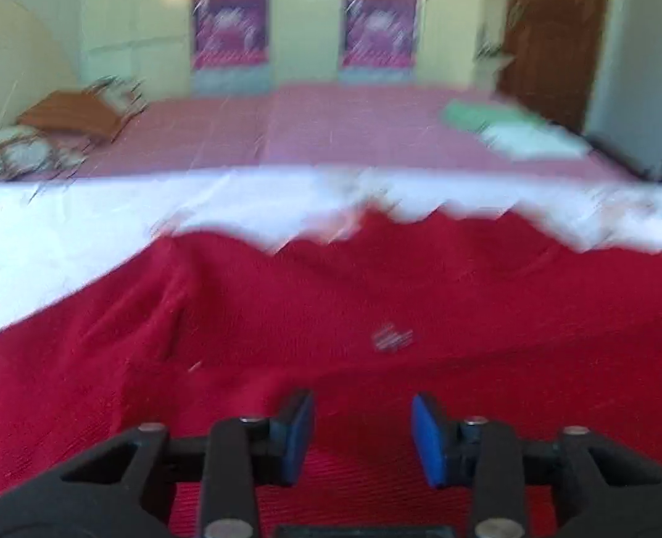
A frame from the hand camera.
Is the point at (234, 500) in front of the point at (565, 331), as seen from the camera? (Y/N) Y.
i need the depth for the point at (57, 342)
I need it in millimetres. 194 mm.
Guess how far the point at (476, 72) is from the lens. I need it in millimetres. 2428 mm.
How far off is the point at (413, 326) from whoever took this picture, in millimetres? 207 mm.
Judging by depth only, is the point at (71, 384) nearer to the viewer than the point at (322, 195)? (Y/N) Y.
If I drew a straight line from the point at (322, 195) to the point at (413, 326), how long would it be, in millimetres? 139 mm.
